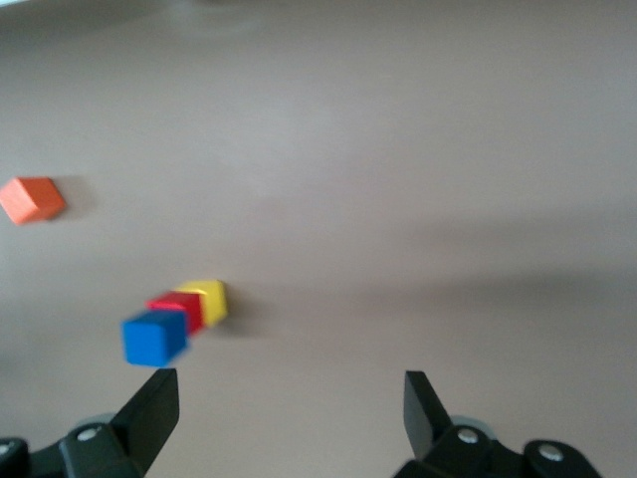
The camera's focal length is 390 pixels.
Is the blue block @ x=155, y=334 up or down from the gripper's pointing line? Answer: Down
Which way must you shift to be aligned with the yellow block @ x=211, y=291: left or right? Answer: Left
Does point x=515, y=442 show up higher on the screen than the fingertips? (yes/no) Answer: No
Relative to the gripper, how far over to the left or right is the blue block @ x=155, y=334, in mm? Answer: Left: 161 mm
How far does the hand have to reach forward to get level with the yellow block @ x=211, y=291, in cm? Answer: 35.0 cm
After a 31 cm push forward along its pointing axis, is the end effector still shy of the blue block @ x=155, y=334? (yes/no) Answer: No
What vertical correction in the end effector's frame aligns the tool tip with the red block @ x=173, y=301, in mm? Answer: Down: 48 mm
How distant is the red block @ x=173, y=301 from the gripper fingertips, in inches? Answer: 13.5 in
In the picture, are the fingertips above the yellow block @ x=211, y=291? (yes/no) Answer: No
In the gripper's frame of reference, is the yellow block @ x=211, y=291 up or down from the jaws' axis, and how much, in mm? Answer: Down: 49 mm
